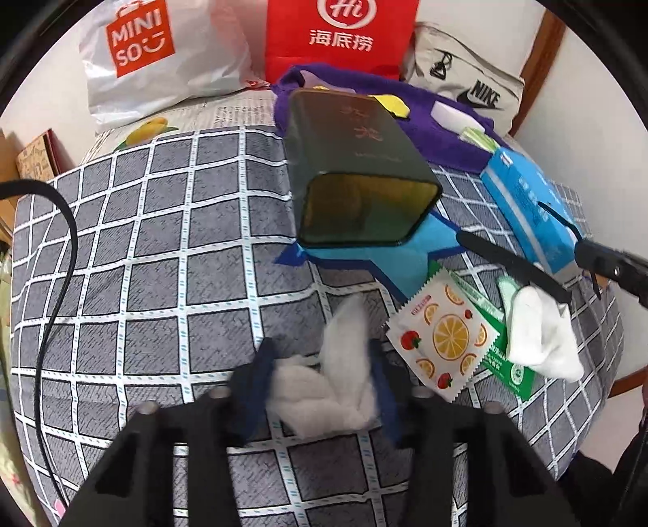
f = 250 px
the point at x=374, y=324-the point at x=438, y=261 closer to camera:
the point at x=374, y=324
closer to camera (the point at x=361, y=166 vs the point at x=509, y=136):
the point at x=361, y=166
camera-to-point at x=191, y=331 distance:
12.1 cm
more distant of the point at x=162, y=384 / the point at x=318, y=118:
the point at x=318, y=118
